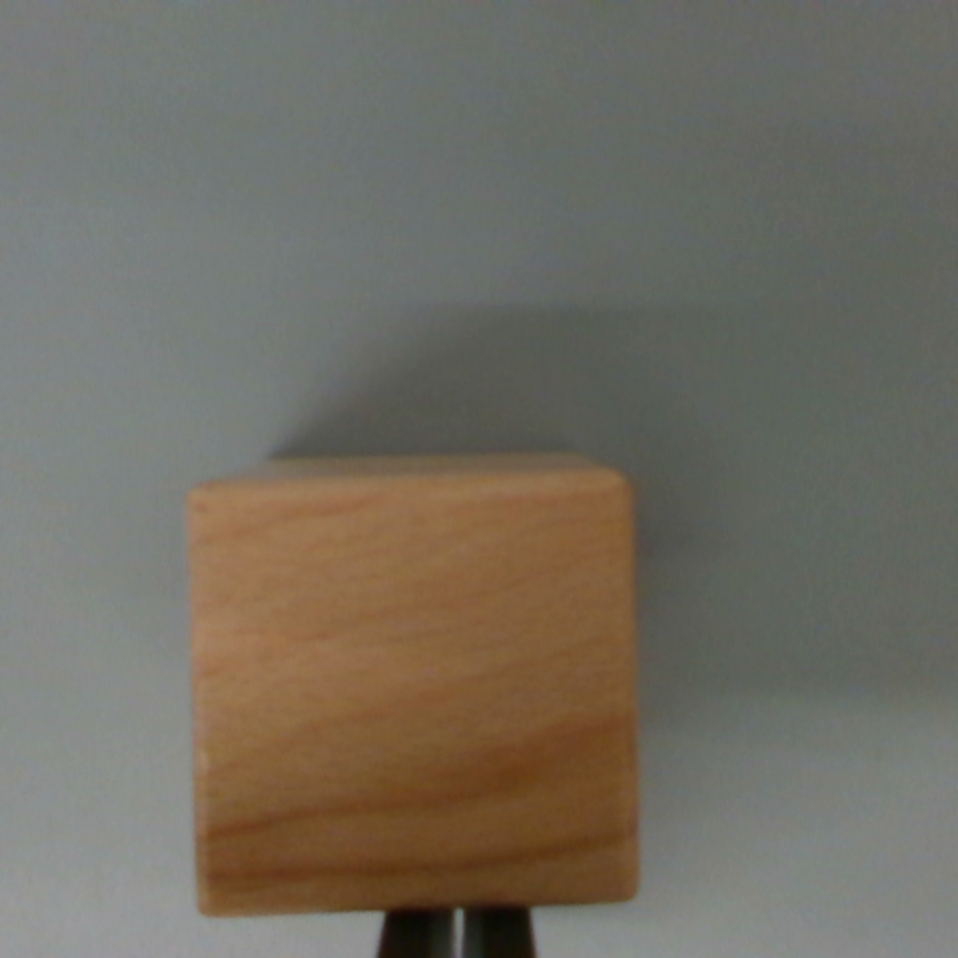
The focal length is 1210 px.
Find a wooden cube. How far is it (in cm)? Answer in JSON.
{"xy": [412, 687], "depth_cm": 11.3}
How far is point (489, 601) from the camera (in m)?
0.11
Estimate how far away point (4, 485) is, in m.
0.16
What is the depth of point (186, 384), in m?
0.16
